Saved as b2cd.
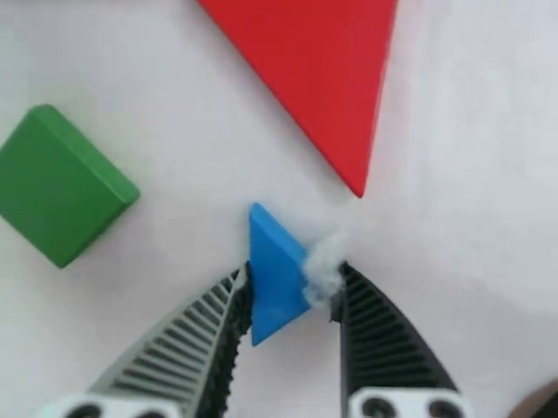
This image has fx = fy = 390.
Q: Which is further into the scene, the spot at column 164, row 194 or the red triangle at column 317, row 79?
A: The spot at column 164, row 194 is more distant.
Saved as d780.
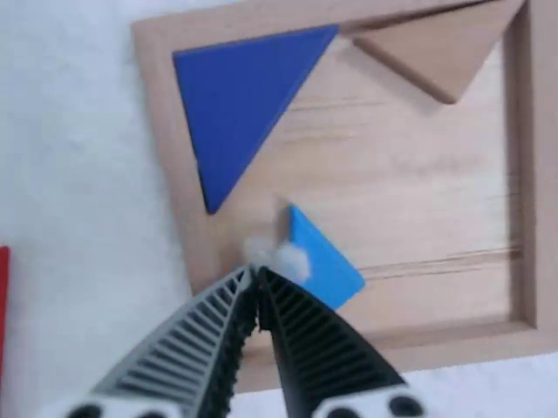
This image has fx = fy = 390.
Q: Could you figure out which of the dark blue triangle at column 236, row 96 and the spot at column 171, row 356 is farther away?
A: The dark blue triangle at column 236, row 96 lies farther out.
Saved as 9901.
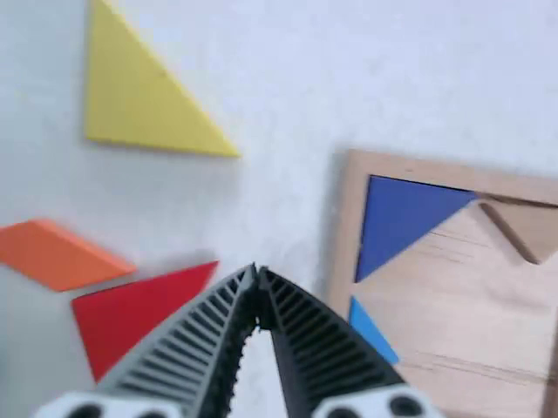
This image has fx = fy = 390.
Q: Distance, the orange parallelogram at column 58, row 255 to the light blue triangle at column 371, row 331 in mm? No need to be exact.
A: They're about 145 mm apart.
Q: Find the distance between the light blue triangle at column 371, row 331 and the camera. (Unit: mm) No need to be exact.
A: About 180 mm.
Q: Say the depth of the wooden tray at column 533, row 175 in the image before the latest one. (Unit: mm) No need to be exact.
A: Somewhere near 126 mm.
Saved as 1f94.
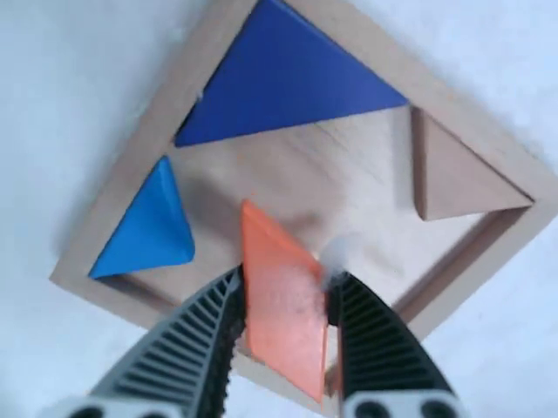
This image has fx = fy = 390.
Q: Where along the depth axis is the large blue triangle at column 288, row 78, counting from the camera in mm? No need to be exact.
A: The camera is 109 mm from the large blue triangle at column 288, row 78.
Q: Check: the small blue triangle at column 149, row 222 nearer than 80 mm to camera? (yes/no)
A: no
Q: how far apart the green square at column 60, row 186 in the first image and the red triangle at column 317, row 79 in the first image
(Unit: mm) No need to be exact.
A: It comes to 77 mm.
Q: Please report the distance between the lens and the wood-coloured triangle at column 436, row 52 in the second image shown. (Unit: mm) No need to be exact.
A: Maybe 120 mm.
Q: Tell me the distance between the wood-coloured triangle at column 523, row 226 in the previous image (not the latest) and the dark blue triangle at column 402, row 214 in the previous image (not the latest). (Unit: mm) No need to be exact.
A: 57 mm
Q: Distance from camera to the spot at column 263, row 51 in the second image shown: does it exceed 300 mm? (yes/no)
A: no
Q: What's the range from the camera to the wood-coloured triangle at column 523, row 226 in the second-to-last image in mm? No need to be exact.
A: Estimated at 179 mm.
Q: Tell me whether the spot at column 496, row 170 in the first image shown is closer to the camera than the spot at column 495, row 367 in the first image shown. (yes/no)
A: yes
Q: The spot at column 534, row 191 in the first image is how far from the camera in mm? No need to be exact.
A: 103 mm.
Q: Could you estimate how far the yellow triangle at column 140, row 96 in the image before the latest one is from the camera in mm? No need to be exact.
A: About 177 mm.
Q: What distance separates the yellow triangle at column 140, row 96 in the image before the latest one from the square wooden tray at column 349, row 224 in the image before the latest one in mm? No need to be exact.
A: Somewhere around 110 mm.
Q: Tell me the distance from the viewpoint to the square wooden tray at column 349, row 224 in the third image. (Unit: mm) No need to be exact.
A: Depth: 175 mm.
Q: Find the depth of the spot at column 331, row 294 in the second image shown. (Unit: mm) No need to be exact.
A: Depth: 132 mm.
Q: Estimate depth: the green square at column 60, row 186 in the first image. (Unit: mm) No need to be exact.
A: That's 111 mm.
